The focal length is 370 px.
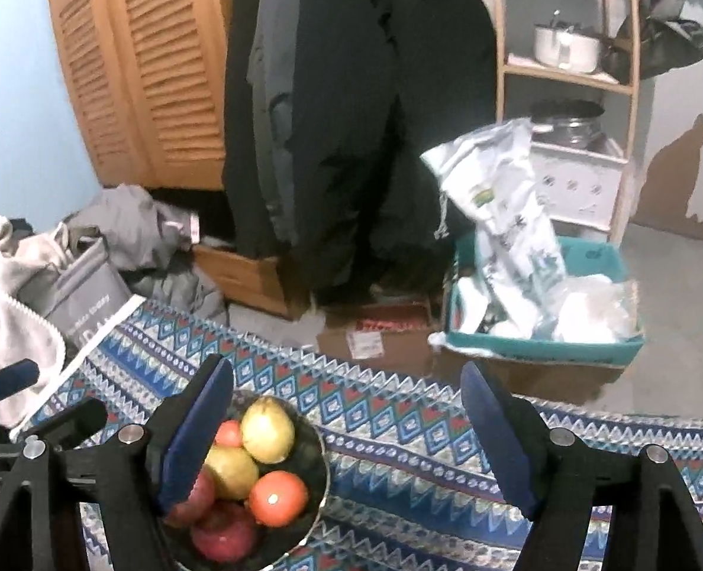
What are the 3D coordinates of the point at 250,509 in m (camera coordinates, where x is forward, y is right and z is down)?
(0.320, -0.104, 0.235)

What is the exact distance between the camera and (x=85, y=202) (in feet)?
3.414

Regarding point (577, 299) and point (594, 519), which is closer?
point (594, 519)

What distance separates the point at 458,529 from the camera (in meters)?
0.314

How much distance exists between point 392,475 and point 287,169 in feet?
1.651

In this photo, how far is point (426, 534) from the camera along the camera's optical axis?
312 mm

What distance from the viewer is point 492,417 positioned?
0.091 metres

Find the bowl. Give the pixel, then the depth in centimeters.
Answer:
(317,501), 32.9 centimeters

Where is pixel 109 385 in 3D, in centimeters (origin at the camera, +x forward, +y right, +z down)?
(50.0, -40.4, 17.4)

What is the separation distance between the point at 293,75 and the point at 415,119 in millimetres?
211

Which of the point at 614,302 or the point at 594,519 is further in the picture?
the point at 614,302

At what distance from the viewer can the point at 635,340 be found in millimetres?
463

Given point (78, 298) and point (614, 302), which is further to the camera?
point (78, 298)

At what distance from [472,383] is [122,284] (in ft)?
2.562

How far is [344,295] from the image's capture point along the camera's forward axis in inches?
38.30

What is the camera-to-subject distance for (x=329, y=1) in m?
0.438

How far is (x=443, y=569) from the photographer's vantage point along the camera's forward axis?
0.923ft

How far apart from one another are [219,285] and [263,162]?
58.0 centimetres
